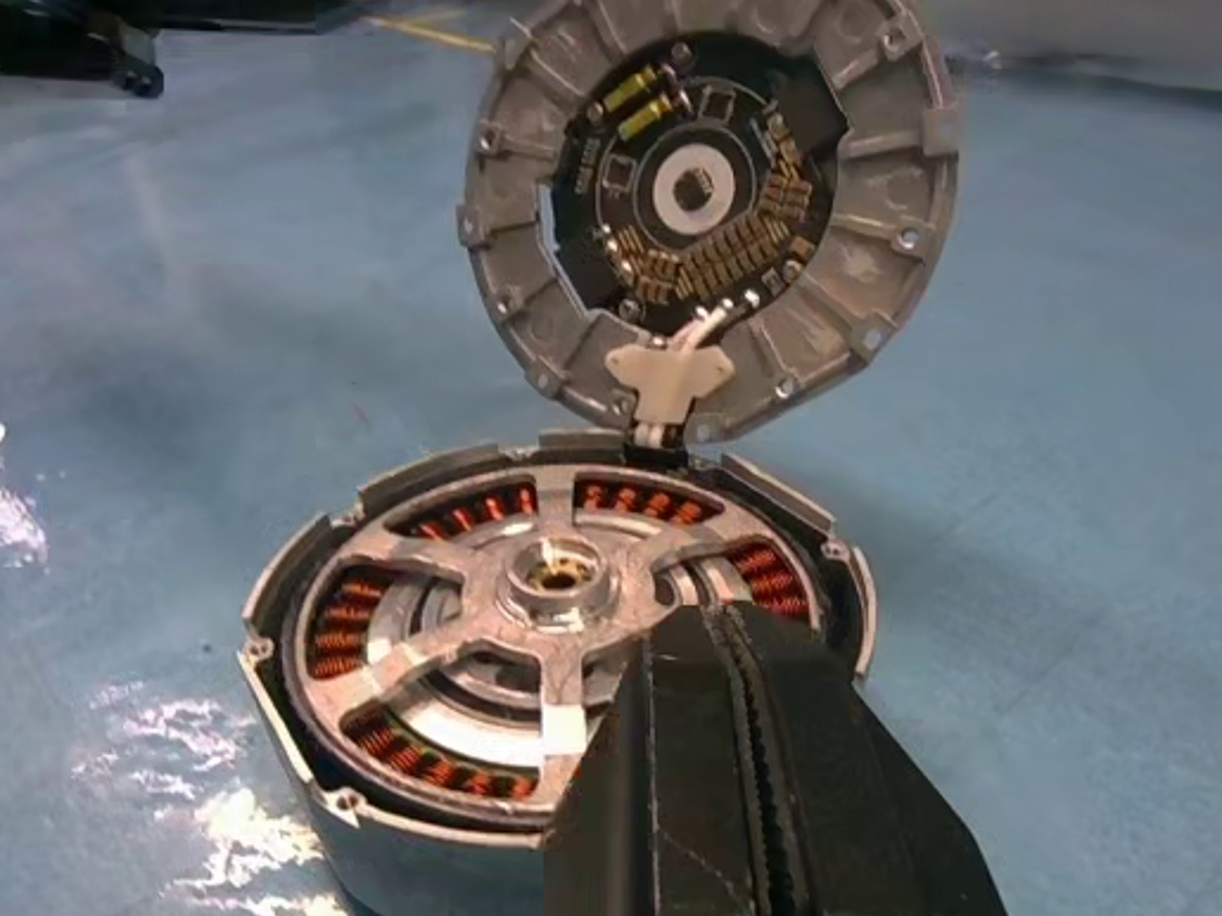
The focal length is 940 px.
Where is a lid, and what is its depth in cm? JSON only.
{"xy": [705, 210], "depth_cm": 18.3}
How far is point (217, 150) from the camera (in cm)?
52.4
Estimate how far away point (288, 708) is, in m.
0.139
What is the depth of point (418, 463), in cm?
18.3
